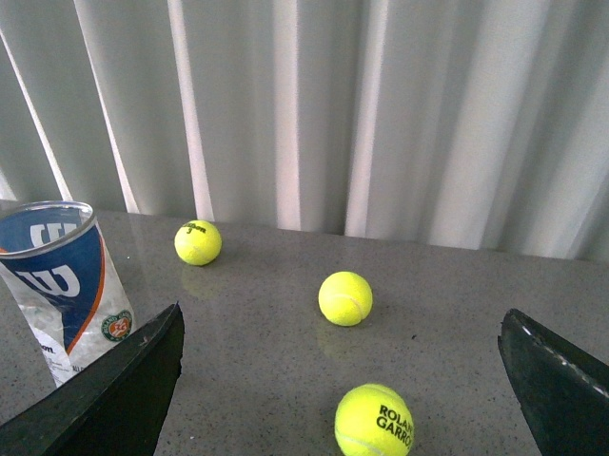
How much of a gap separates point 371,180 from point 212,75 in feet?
0.983

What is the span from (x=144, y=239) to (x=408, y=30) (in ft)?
1.743

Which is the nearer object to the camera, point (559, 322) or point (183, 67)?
point (559, 322)

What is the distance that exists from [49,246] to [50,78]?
51.9 cm

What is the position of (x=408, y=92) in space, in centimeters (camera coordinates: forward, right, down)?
(55.8, 15.3, -20.7)

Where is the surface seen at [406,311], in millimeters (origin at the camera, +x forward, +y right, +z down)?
(515, 139, 107)

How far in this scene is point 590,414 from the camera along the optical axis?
7.1 centimetres

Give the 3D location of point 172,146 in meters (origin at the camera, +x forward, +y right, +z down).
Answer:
(0.687, -0.240, -0.157)

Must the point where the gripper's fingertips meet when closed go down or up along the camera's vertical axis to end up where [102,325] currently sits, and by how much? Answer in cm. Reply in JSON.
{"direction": "down", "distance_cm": 5.5}

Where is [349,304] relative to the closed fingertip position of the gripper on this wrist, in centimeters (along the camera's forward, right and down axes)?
(35.9, 4.6, 6.5)

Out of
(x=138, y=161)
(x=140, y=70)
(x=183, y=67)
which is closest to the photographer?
(x=183, y=67)

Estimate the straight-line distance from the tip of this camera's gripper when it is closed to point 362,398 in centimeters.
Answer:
24.6

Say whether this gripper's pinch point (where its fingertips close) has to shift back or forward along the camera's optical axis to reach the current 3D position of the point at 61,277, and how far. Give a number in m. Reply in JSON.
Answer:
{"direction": "forward", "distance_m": 0.171}

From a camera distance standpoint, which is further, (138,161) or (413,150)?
(138,161)

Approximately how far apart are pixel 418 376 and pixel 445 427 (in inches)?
2.40

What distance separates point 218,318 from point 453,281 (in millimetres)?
351

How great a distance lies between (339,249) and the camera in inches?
25.47

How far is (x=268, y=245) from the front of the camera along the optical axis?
65.4cm

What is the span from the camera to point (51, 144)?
67.5 centimetres

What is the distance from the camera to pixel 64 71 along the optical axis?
0.626 meters

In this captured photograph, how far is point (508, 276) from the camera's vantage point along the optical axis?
0.589m

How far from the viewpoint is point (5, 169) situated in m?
0.739

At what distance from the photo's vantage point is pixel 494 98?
54.1cm

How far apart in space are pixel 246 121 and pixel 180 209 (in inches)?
9.66

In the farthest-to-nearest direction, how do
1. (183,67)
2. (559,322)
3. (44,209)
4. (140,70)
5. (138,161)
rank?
(138,161)
(140,70)
(183,67)
(559,322)
(44,209)

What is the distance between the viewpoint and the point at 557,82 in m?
0.539

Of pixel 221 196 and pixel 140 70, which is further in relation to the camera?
pixel 221 196
